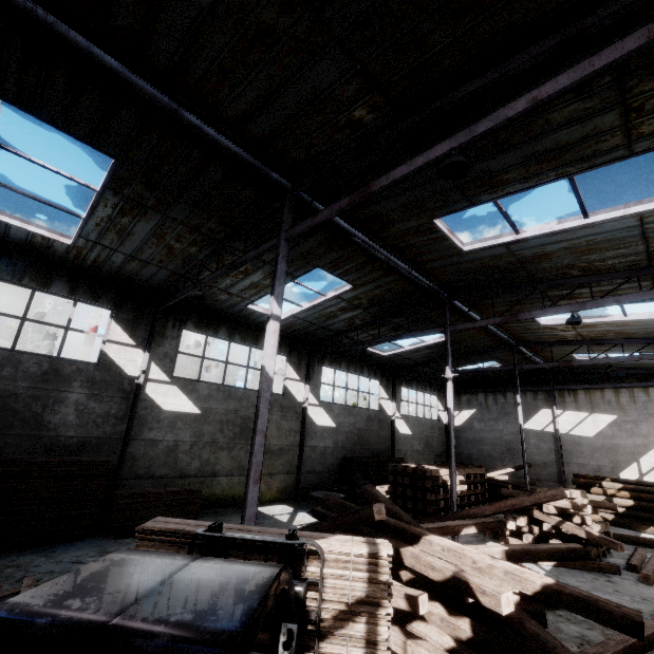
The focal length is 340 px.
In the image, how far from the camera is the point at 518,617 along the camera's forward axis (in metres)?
4.70

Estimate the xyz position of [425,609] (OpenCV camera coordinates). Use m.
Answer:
(1.47, 4.22, 5.02)

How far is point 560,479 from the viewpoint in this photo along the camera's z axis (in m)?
21.9

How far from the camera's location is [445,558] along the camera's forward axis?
5.85 meters

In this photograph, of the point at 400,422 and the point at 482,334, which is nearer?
the point at 482,334

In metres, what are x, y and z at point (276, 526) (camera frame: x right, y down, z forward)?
(-1.73, 6.84, 11.59)

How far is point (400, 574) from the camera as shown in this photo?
6.11 m

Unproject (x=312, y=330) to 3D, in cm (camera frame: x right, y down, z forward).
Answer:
(-72, 15, 1696)

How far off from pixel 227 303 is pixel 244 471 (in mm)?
7300

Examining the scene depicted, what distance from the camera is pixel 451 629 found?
5.11 m

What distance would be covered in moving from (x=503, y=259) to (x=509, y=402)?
19.0 m

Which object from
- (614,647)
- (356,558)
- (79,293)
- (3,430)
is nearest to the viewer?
(356,558)

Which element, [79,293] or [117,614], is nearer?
[117,614]

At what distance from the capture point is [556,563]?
951 cm

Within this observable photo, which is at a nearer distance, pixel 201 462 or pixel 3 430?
pixel 3 430

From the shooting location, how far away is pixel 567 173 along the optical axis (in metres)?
6.47

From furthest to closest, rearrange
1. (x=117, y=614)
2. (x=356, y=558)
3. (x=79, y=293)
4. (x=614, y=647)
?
(x=79, y=293)
(x=614, y=647)
(x=356, y=558)
(x=117, y=614)

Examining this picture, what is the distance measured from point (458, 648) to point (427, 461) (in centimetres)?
2186

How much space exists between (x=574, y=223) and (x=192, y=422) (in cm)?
1395

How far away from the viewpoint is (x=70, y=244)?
1028cm

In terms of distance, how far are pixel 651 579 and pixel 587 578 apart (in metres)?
1.52

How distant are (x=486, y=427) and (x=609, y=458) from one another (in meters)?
7.36

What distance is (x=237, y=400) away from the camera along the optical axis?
1502 centimetres
